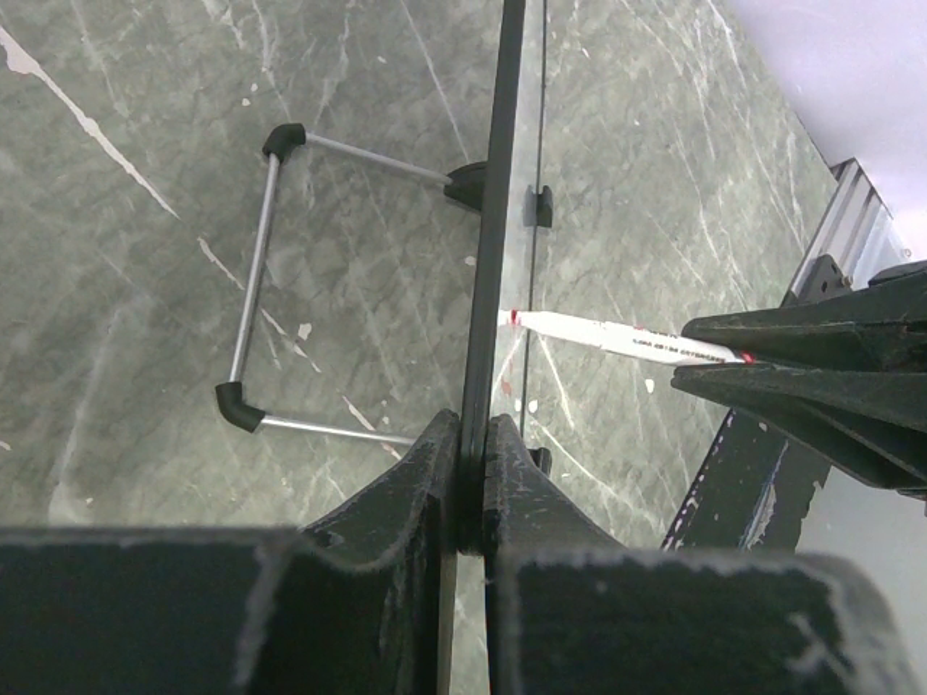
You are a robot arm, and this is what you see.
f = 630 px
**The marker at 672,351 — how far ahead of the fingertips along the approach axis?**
~0.047 m

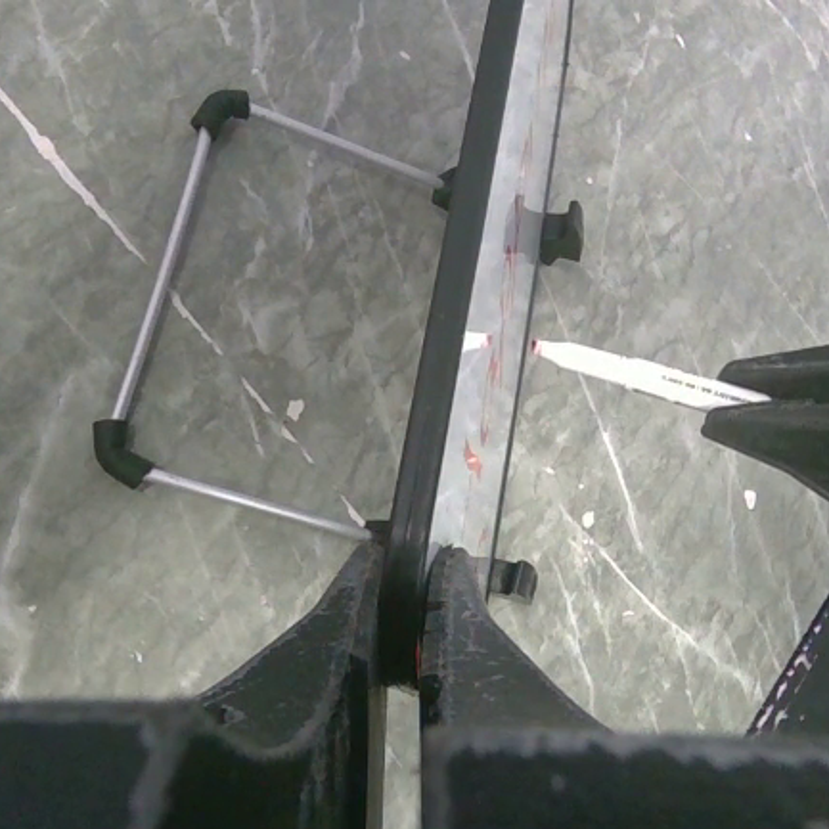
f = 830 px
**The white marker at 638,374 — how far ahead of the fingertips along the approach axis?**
~0.096 m

